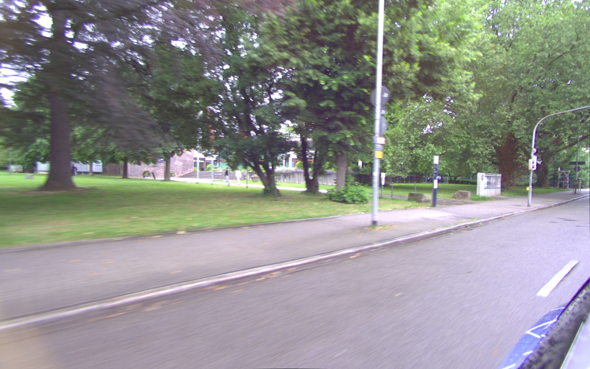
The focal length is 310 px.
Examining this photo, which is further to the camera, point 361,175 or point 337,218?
point 361,175

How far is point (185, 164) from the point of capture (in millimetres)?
64022

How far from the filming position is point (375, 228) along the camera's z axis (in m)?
8.77

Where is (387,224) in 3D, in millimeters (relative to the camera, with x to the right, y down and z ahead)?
(2900, 1276, 9229)

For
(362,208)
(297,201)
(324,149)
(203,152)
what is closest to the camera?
(362,208)

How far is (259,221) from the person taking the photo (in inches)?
342

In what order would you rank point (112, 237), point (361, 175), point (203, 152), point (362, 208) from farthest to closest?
point (361, 175)
point (203, 152)
point (362, 208)
point (112, 237)

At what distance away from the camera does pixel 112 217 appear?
8166mm

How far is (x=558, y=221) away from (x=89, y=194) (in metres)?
19.8

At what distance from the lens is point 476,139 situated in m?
29.0

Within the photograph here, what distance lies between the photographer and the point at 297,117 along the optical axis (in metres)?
13.9

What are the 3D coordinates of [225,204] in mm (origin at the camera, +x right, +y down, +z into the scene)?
(-2642, 890, 12320)

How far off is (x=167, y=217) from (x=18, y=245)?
326 centimetres

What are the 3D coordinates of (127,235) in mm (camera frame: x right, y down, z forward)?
(-3458, 1108, 6439)

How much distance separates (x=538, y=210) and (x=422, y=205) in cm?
635

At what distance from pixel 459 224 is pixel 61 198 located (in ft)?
49.2

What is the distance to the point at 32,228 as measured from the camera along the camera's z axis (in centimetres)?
640

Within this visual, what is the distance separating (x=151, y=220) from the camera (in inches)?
311

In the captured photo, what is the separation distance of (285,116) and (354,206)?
469 centimetres

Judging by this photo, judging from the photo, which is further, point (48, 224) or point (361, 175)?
point (361, 175)

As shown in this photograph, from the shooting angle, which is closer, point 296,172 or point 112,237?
point 112,237

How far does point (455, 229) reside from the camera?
32.6ft

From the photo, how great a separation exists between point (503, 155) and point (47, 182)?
36.9m
